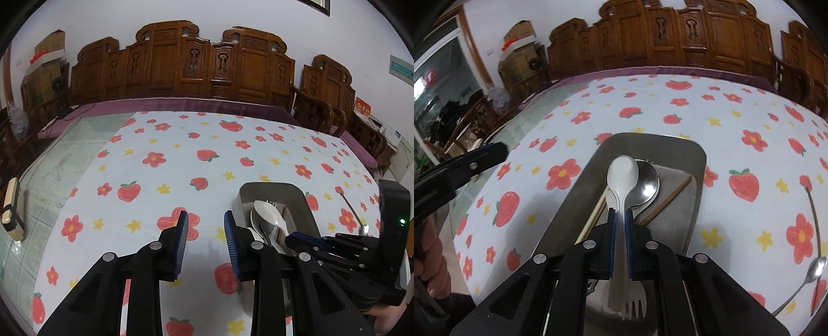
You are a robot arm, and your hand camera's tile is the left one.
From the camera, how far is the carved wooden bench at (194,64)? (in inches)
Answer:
39.1 inches
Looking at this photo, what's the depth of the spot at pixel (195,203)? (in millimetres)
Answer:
282 millimetres
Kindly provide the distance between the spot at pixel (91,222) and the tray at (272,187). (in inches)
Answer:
13.1 inches
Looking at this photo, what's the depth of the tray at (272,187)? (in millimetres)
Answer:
259 millimetres
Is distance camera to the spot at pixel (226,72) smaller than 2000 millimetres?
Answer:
yes
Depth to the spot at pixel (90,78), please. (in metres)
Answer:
0.979 metres
